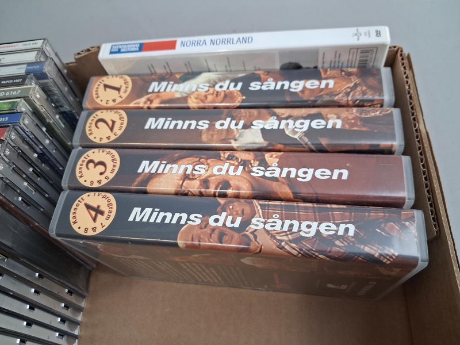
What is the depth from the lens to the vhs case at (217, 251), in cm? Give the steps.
Opposite edges: (50, 232), (429, 256)
Physical size across the line of sight ≈ 26.2 cm
Size in the image = sqrt((429 - 50)^2 + (256 - 232)^2) = 380 px
Focal length ≈ 360 px
Distance from the camera = focal length * physical size / size in the image = 360 * 26.2 / 380 = 24.8 cm
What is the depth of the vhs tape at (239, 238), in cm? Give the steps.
Opposite edges: (48, 231), (429, 255)
Physical size across the line of sight ≈ 26.4 cm
Size in the image = sqrt((429 - 48)^2 + (255 - 231)^2) = 382 px
Distance from the camera = focal length * physical size / size in the image = 360 * 26.4 / 382 = 24.9 cm
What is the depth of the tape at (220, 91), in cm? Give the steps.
Opposite edges: (86, 91), (393, 87)
Physical size across the line of sight ≈ 24.9 cm
Size in the image = sqrt((393 - 86)^2 + (91 - 87)^2) = 307 px
Distance from the camera = focal length * physical size / size in the image = 360 * 24.9 / 307 = 29.2 cm
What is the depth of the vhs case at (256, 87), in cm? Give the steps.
Opposite edges: (85, 92), (392, 87)
Physical size across the line of sight ≈ 24.9 cm
Size in the image = sqrt((392 - 85)^2 + (92 - 87)^2) = 307 px
Distance from the camera = focal length * physical size / size in the image = 360 * 24.9 / 307 = 29.2 cm
